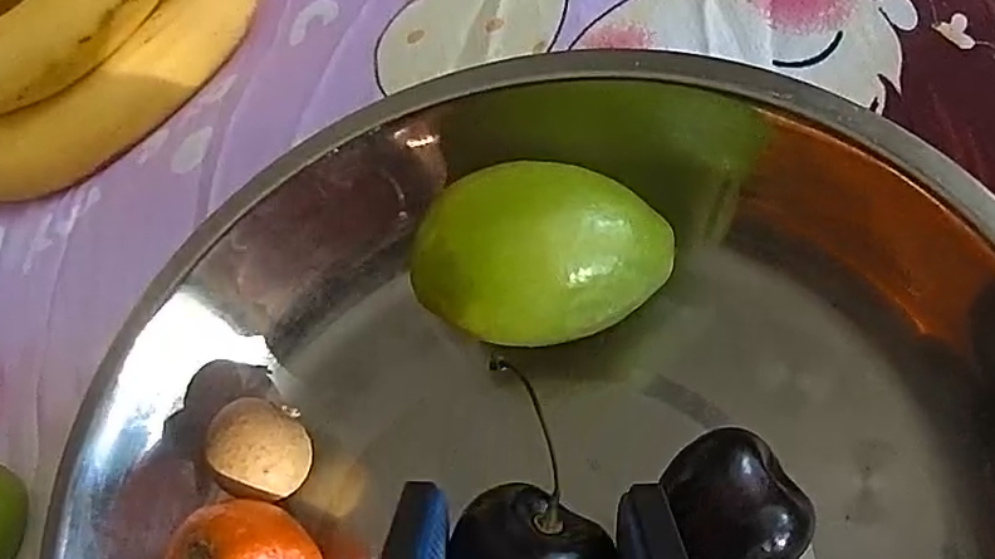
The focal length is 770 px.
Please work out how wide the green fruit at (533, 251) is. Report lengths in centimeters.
3.8cm
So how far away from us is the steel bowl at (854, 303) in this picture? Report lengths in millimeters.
149mm
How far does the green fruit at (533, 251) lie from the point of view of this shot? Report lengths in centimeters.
15.0cm
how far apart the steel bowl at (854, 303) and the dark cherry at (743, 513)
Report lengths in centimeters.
5.3cm
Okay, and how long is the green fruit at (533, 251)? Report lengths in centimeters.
5.4cm
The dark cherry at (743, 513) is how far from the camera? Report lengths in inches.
4.9in
